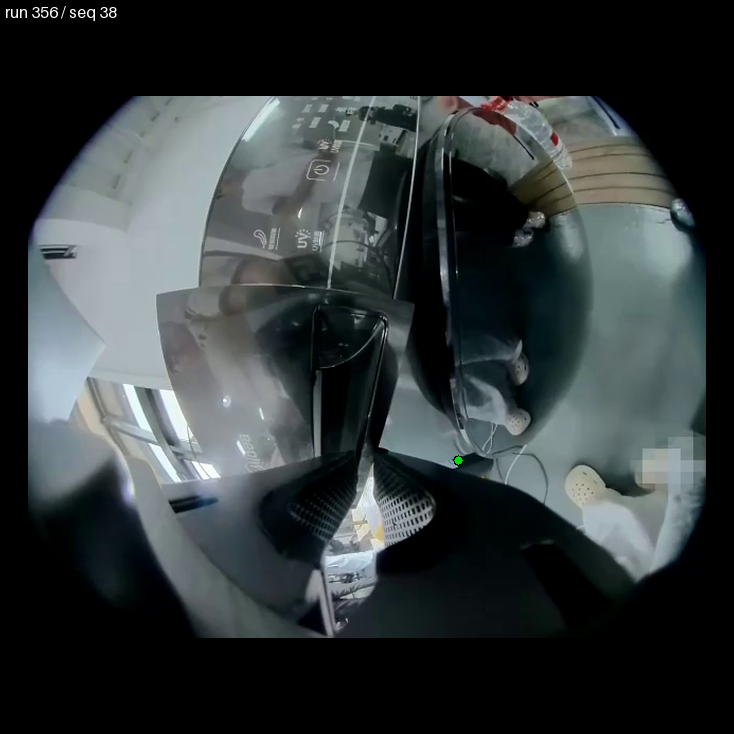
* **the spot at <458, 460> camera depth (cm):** 55
